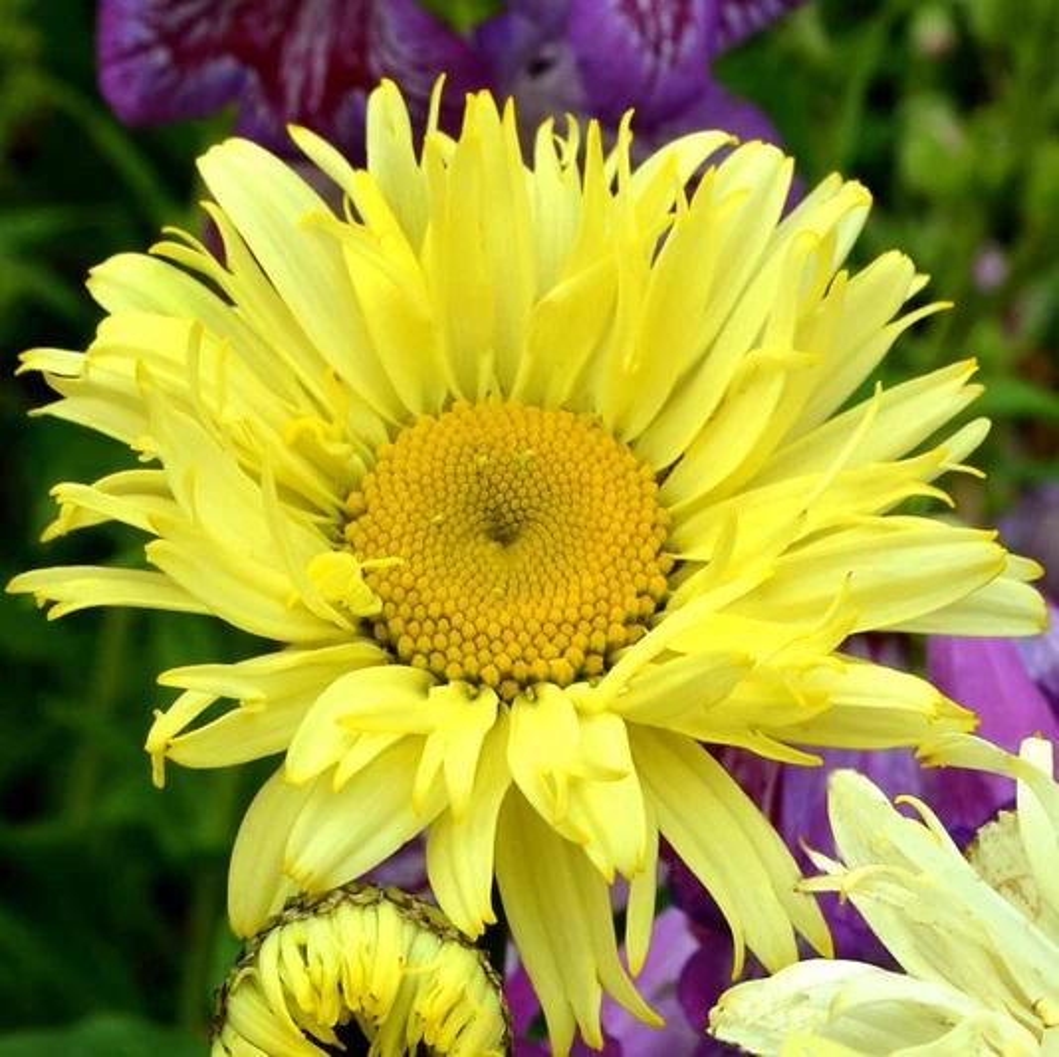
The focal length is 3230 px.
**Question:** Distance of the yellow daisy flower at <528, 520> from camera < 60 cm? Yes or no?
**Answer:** Yes.

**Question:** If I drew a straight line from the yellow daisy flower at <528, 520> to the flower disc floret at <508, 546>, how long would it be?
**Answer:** Roughly 0.3 cm.

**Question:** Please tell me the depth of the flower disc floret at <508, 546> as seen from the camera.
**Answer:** Roughly 26.6 cm.

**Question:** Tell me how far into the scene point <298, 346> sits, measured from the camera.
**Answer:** Roughly 26.3 cm.

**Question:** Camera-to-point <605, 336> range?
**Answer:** Roughly 26.8 cm.

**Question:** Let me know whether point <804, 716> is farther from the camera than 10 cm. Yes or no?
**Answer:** Yes.

